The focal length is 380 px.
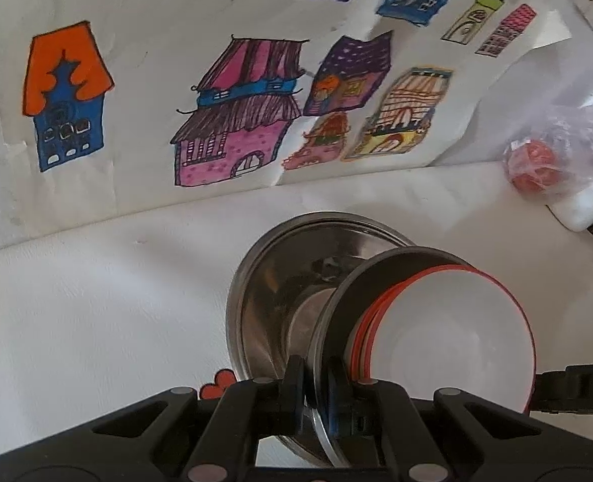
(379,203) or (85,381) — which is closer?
(85,381)

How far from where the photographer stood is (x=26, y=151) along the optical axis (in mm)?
145

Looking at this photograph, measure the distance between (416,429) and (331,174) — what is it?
0.255 metres

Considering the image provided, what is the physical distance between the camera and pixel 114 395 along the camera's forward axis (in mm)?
165

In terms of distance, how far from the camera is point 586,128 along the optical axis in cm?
34.5

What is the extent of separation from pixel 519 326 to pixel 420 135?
0.210 metres

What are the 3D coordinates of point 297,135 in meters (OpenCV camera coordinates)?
(0.000, -0.071, 0.247)

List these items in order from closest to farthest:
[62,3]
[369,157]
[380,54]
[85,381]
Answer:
1. [62,3]
2. [85,381]
3. [380,54]
4. [369,157]

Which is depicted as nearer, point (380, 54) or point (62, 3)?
point (62, 3)

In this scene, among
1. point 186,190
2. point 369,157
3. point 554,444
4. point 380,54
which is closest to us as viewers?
point 554,444

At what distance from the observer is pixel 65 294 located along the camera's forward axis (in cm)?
18.1

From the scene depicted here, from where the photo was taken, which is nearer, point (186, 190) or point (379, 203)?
point (186, 190)

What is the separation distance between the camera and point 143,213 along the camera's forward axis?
0.227 meters

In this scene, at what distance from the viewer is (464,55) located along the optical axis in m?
0.244

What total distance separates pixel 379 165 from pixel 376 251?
11.4cm

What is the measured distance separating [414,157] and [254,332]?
0.243 m

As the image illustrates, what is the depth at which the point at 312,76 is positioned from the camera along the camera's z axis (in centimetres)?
20.3

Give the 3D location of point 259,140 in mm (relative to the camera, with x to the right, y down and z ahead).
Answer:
(-24, -65, 237)

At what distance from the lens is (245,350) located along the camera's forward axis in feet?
0.570

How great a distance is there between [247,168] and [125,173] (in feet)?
0.282

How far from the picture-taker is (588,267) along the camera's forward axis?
0.421 m

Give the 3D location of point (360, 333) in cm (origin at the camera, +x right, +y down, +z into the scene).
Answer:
(2.4, 3.5, 13.9)

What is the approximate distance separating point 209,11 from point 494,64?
0.250 metres
